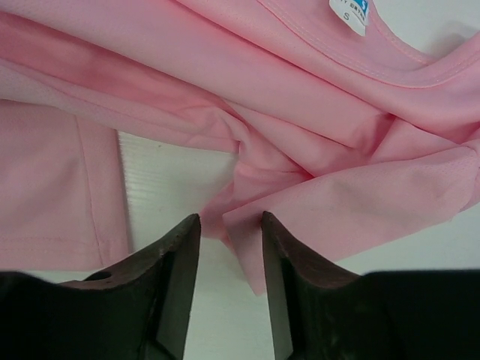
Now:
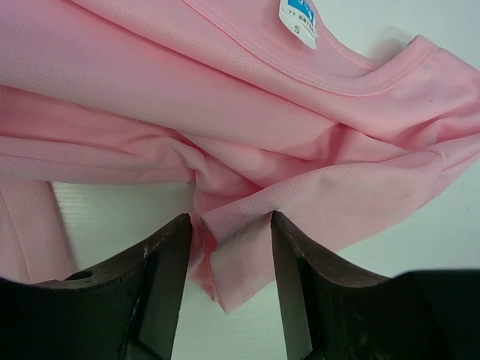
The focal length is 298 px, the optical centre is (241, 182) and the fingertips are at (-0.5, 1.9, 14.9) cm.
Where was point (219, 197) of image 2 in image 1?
[258, 170]
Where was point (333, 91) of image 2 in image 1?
[378, 79]
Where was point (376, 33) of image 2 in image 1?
[438, 28]
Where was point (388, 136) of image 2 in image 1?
[439, 129]
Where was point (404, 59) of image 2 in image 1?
[463, 53]
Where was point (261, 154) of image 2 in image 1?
[303, 134]
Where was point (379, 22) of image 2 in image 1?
[442, 18]
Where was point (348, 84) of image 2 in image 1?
[397, 74]
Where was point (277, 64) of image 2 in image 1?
[322, 47]
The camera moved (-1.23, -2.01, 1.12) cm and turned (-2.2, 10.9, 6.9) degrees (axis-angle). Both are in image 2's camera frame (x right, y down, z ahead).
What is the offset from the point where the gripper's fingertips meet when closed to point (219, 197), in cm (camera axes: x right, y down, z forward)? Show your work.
Same point in image 1: (258, 170)
Lens distortion: small
Without the rotation = (258, 170) rotated by (2.2, -10.9, -6.9) degrees = (199, 160)
Shift in y = 160 − 197 = -37 px
Pixels from centre = 160 − 182 = -22 px
Depth = (focal length × move down − pixels from centre × move ahead) / shift = (298 × (-2.01) − (-22) × 1.12) / (-37) = (-598.98 − (-24.64)) / (-37) = -574.34 / (-37) = 15.5 cm
Right of the camera = (x − centre x) × depth / focal length = (219 − 241) × 15.5 / 298 = -1.1 cm
Down from the camera = (y − centre y) × depth / focal length = (197 − 182) × 15.5 / 298 = 0.8 cm
Offset = (right, down, depth) − fingertips = (-1.1, 0.8, 15.5) − (-0.5, 1.9, 14.9) = (-0.6, -1.1, 0.6) cm
If I closed now, would that point be between the fingertips? maybe
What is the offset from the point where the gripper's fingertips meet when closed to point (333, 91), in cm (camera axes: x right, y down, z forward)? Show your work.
Same point in image 1: (378, 79)
Lens distortion: small
Without the rotation = (378, 79) rotated by (2.2, -10.9, -6.9) degrees = (303, 61)
Shift in x = 303 − 333 = -30 px
Pixels from centre = 303 − 241 = 62 px
Depth = (focal length × move right − pixels from centre × move ahead) / shift = (298 × (-1.23) − 62 × 1.12) / (-30) = (-366.54 − 69.44) / (-30) = -435.98 / (-30) = 14.5 cm
Right of the camera = (x − centre x) × depth / focal length = (333 − 241) × 14.5 / 298 = 4.5 cm
Down from the camera = (y − centre y) × depth / focal length = (91 − 182) × 14.5 / 298 = -4.4 cm
Offset = (right, down, depth) − fingertips = (4.5, -4.4, 14.5) − (-0.5, 1.9, 14.9) = (5.0, -6.3, -0.4) cm
If I closed now, would that point be between the fingertips? no
